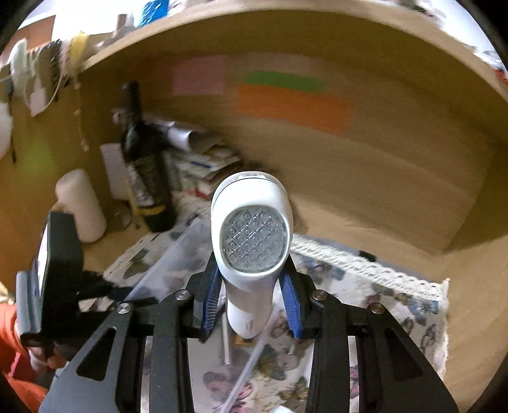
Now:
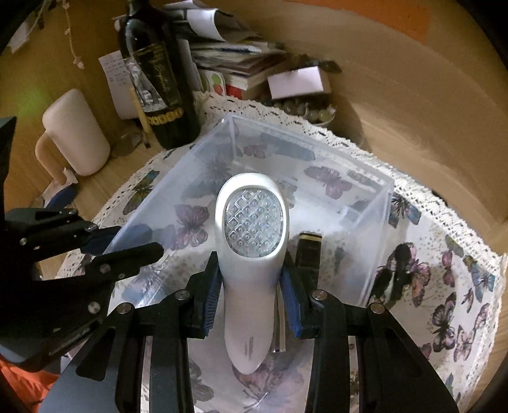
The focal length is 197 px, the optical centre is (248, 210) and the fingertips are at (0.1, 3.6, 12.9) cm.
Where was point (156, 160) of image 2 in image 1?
[145, 240]
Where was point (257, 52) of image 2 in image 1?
[218, 166]
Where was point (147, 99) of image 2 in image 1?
[140, 197]
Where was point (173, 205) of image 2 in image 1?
[163, 275]
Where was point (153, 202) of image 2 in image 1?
[152, 275]
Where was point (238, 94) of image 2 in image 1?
[205, 196]
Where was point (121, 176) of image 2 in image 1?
[117, 248]
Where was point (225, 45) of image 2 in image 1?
[196, 157]
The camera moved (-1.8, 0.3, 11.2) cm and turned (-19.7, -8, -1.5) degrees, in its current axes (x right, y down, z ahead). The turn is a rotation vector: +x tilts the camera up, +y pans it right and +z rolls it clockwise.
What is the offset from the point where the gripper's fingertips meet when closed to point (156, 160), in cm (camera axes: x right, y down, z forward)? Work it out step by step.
Same point in image 1: (145, 240)
Lens distortion: too large to triangulate
Depth by eye ≈ 25.9 cm
Right of the camera ≈ -13.6 cm
Down from the camera ≈ -7.4 cm
From the fingertips = (right, down, depth) - fingertips = (-13.6, -7.4, 25.9) - (0.1, 3.6, 12.9) = (-13.7, -11.0, 13.0) cm
Would the fingertips close on that exact spot? no
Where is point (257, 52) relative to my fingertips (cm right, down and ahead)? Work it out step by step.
Same point in image 1: (218, 166)
Lens distortion: too large to triangulate
Depth by eye ≈ 17.1 cm
Right of the camera ≈ 1.1 cm
Down from the camera ≈ -18.2 cm
From the fingertips = (right, down, depth) - fingertips = (1.1, -18.2, 17.1) - (0.1, 3.6, 12.9) = (1.0, -21.8, 4.2) cm
Would the fingertips close on that exact spot? no
